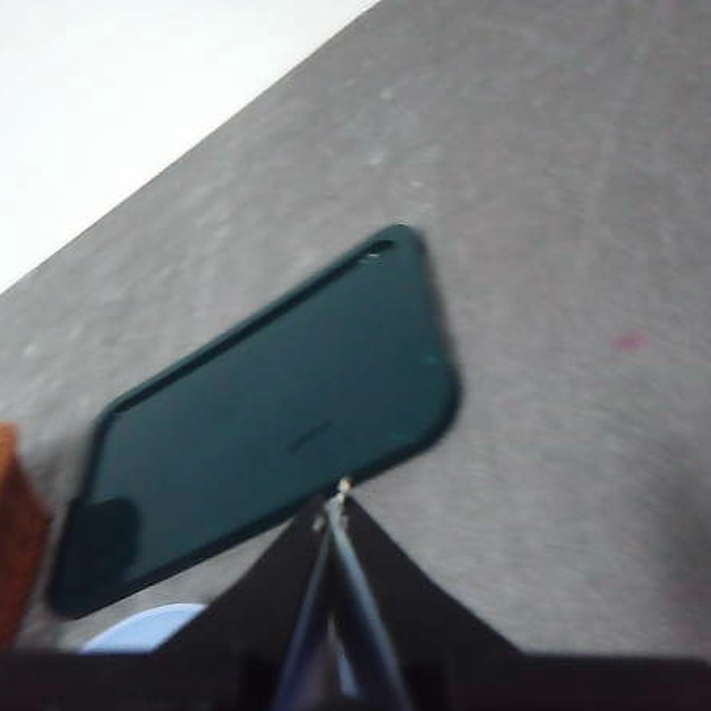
Does the dark tray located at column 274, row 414 appear on the right-hand side relative to the gripper?
Answer: No.
Looking at this photo, what's the depth of the dark tray?
Answer: I'd estimate 37.6cm.
